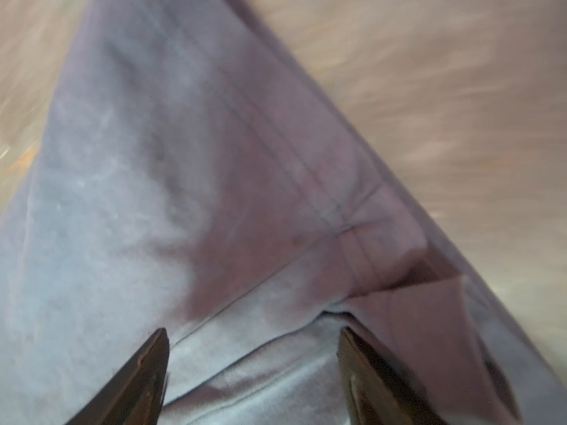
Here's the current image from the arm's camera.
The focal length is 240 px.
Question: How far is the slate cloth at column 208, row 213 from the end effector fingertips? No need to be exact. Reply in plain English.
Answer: The distance from the fingertips to the slate cloth is 2 inches.

